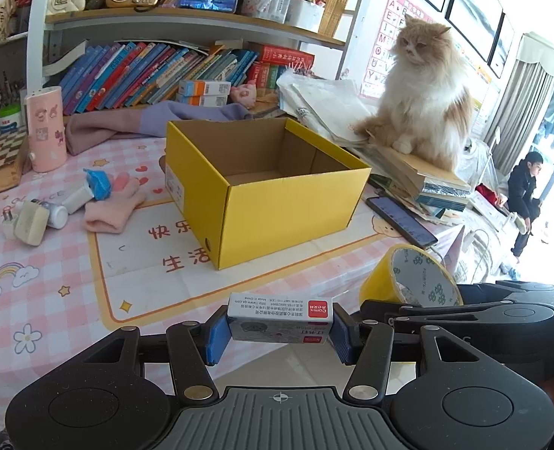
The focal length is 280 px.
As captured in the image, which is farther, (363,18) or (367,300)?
(363,18)

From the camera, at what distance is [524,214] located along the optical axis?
1902 mm

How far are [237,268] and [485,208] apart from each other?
2.135m

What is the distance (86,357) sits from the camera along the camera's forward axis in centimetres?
6.6

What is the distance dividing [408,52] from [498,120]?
3395mm

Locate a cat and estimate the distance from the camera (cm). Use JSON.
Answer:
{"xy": [427, 92], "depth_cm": 46.7}

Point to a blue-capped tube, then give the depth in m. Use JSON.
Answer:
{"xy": [89, 192], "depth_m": 0.346}

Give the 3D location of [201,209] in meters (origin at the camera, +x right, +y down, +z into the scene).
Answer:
(-0.090, -0.019, 0.331)

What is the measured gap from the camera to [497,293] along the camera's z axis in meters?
0.163

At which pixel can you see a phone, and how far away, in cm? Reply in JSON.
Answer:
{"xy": [401, 216], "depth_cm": 53.6}

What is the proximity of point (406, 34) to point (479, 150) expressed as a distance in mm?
2359

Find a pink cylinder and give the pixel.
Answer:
(47, 129)

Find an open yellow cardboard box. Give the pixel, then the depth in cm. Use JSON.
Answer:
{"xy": [265, 193], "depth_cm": 29.8}

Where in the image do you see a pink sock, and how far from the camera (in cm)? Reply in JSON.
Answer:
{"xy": [111, 208], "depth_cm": 35.2}

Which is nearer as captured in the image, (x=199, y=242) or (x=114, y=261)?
(x=114, y=261)

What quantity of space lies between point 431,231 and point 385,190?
0.151 meters

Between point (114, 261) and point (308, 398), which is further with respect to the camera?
point (114, 261)

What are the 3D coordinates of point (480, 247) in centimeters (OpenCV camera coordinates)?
(107.8, 10.0, 121.0)

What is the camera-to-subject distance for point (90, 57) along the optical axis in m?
0.520

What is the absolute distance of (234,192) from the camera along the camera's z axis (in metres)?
0.271

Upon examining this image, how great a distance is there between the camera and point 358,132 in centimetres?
70.5

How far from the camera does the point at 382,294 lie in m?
0.179

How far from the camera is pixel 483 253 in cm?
119.8
